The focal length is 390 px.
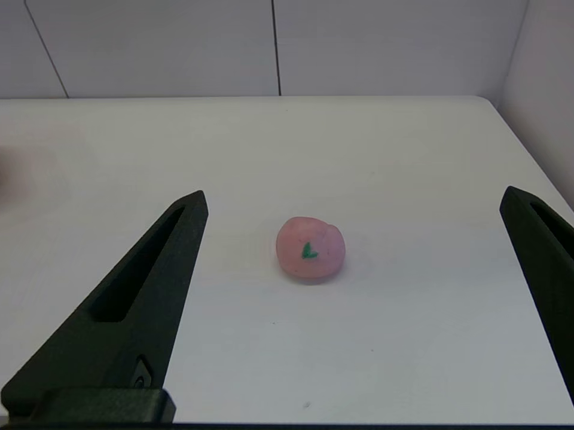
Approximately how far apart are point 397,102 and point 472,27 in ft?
0.49

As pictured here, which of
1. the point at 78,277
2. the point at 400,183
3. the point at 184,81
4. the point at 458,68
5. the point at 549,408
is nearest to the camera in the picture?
the point at 549,408

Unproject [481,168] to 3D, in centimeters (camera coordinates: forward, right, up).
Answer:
(45.1, 23.6, 5.6)

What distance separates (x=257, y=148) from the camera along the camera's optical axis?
53.0 centimetres

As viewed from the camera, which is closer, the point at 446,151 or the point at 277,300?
the point at 277,300

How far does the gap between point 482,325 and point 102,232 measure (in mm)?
378

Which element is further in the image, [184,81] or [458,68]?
[184,81]

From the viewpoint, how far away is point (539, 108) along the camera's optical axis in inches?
19.41

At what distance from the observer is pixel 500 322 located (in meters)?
0.29

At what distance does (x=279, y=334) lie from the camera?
0.31 m

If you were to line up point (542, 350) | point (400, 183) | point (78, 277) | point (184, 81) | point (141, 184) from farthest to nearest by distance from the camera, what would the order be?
point (184, 81)
point (141, 184)
point (400, 183)
point (78, 277)
point (542, 350)

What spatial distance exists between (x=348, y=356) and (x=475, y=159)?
31.7cm

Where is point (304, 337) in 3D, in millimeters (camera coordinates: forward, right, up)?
(301, 14, -96)

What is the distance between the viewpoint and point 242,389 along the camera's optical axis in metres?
0.28

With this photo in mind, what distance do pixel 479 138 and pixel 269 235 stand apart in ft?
1.06

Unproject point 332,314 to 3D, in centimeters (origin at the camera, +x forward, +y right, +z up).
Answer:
(31.5, 3.8, -8.2)

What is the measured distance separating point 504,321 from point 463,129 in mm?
321

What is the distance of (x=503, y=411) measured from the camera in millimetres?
243

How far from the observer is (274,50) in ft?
1.97

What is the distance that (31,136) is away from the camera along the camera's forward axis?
61.1cm

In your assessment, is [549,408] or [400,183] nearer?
[549,408]

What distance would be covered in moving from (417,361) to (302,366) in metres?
0.09

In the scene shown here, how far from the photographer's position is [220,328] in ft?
1.04
